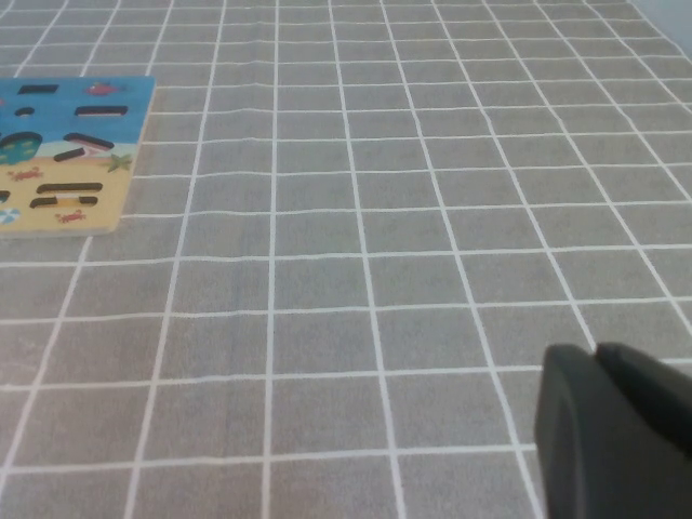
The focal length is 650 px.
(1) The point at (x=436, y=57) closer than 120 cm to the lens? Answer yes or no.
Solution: yes
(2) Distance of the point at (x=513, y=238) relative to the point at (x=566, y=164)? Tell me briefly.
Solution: 8.6 cm or so.
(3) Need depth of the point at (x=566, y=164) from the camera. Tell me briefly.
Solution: I'd estimate 40.2 cm.
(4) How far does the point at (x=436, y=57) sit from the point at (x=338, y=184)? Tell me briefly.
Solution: It comes to 19.3 cm.
